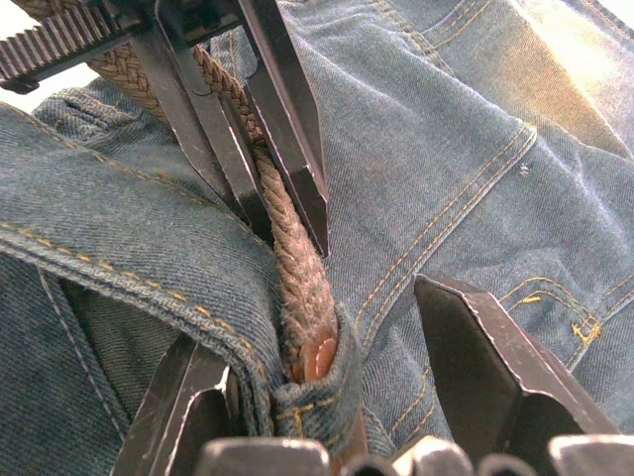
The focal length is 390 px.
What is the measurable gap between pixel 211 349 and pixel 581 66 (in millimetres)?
305

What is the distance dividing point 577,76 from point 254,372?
0.287 metres

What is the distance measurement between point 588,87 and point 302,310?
27.0 centimetres

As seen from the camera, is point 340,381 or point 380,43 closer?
point 340,381

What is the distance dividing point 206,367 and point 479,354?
0.156 ft

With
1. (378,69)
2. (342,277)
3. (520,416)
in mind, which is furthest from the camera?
(378,69)

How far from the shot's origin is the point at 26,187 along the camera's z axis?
0.284 ft

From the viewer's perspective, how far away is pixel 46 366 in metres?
0.096

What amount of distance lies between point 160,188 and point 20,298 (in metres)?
0.045

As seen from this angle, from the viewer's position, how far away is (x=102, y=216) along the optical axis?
8.3cm

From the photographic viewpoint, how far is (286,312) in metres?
0.077

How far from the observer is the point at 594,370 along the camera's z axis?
0.154 meters

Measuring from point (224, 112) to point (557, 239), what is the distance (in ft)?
0.523

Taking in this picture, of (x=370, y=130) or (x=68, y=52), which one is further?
(x=370, y=130)

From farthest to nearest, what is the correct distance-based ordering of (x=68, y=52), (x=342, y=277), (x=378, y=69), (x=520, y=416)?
(x=378, y=69) > (x=342, y=277) > (x=68, y=52) > (x=520, y=416)

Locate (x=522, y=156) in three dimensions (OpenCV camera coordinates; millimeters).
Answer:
(102, -40, 192)

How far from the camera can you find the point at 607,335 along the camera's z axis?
16.3 cm

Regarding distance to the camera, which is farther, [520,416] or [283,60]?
[283,60]

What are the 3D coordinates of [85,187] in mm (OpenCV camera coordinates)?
(-57, -12, 94)

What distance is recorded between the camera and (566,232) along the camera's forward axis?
0.180 meters

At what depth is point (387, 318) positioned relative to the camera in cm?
13.9

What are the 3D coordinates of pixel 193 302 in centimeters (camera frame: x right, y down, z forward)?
(-2.1, 1.1, 6.7)

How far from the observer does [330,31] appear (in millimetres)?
198
